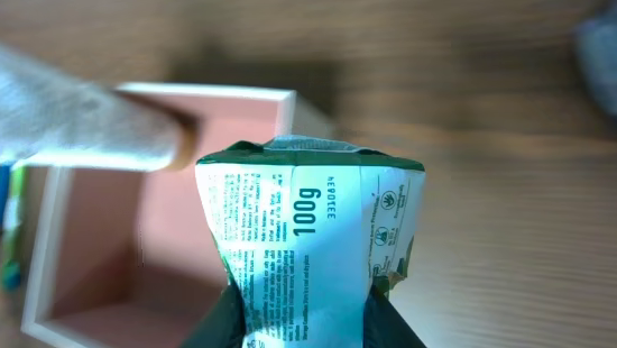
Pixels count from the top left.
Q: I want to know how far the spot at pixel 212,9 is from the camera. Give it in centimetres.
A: 34.7 centimetres
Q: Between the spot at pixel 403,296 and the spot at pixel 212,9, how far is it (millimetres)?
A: 306 millimetres
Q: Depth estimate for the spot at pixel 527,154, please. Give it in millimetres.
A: 244 millimetres
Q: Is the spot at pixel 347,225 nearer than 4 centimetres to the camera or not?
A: no
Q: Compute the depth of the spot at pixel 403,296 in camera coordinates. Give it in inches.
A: 10.3 inches
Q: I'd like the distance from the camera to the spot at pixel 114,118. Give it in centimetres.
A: 25.6 centimetres
